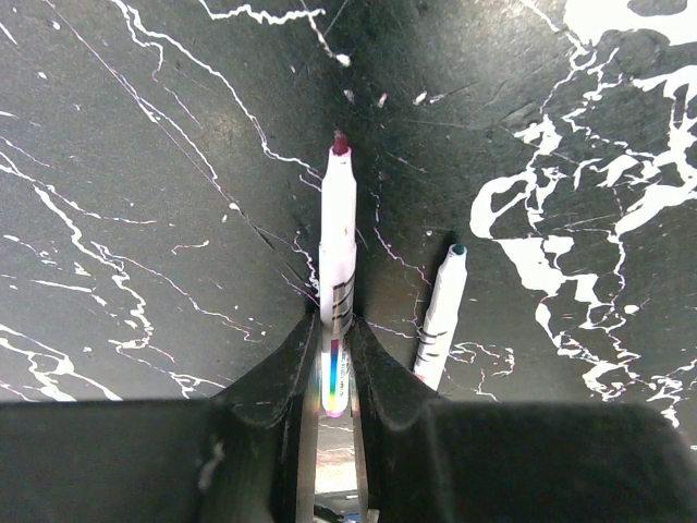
> So how far away from us is the point at x=571, y=56 in this picture (mm)?
81
> Work out whether the point at x=513, y=241 or the point at x=37, y=112 is the more distant one.
point at x=513, y=241
> How far away from the viewer does the point at x=359, y=25 sit (mm)?
78
> For the point at x=153, y=112 and the point at x=266, y=234, whose distance to the camera is larger?
point at x=266, y=234
> How far apart are the point at x=266, y=234 and the point at x=359, y=25 in real space, point to point (mm)?
59
